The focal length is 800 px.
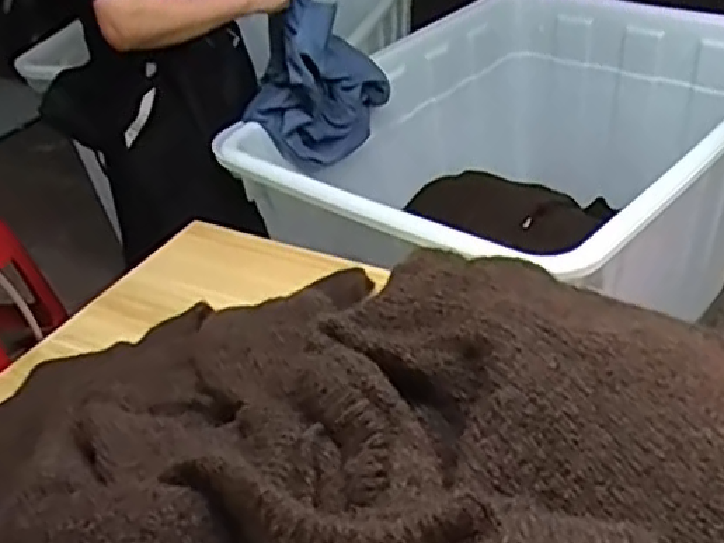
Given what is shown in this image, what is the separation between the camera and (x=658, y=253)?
127.1cm

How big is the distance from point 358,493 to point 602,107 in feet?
4.903

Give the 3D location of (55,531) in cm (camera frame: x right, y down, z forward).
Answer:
(-15.5, 13.2, 41.2)

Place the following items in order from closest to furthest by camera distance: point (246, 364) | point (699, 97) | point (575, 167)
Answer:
1. point (246, 364)
2. point (699, 97)
3. point (575, 167)

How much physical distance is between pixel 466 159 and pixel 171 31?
764mm

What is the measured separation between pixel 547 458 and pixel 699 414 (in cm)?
8.4

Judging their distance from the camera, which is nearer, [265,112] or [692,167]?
[692,167]

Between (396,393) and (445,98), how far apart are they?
129.2 cm

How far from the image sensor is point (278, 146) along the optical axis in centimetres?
145.0

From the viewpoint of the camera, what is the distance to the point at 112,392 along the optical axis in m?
0.673

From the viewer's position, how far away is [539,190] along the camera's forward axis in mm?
1767

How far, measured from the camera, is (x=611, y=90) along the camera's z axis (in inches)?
69.92

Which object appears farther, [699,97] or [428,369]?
[699,97]

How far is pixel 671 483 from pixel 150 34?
997mm

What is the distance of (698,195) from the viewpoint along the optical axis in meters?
1.298

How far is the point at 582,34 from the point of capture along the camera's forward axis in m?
1.770

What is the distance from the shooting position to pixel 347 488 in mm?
473

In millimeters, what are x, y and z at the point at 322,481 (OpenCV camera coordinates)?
(-24, 127, 478)

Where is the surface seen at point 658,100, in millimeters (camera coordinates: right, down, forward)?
(635, -367, 1679)

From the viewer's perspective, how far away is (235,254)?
1160mm

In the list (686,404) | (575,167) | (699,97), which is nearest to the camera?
(686,404)

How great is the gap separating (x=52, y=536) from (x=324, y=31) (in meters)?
1.100

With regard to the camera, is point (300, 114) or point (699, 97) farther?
point (699, 97)
